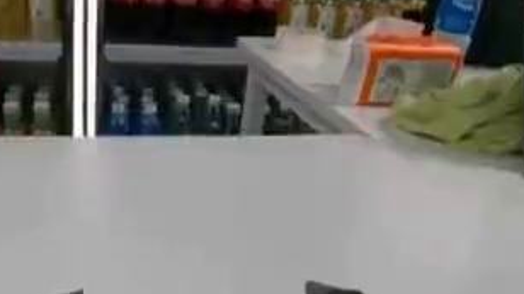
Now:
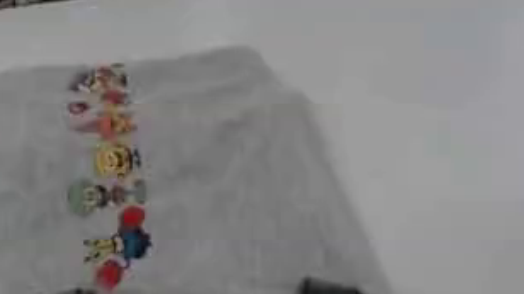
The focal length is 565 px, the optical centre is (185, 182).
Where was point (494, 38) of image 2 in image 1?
[273, 207]
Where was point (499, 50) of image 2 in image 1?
[274, 217]
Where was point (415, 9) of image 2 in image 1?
[222, 178]
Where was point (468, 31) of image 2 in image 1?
[256, 200]
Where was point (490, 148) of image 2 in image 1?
[244, 292]
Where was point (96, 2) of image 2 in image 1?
out of view
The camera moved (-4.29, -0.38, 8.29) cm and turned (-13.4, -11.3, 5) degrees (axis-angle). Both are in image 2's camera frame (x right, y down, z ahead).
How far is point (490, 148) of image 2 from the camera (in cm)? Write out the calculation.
Match in image 1: (244, 292)
Lens distortion: small
With the camera's turn undone = (244, 292) rotated by (13.4, 11.3, -5) degrees = (363, 149)
Shift in x = 363 - 490 = -127 px
Pixels from centre = 363 - 185 = 178 px
Depth = (focal length · move right - pixels from centre · move ahead) / shift = (565 · (-4.29) - 178 · 8.29) / (-127) = (-2423.85 - 1475.62) / (-127) = -3899.47 / (-127) = 30.7 cm
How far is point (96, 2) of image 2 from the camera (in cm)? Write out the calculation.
Match in image 1: out of view, so can't triangulate
Depth ≈ 48.6 cm
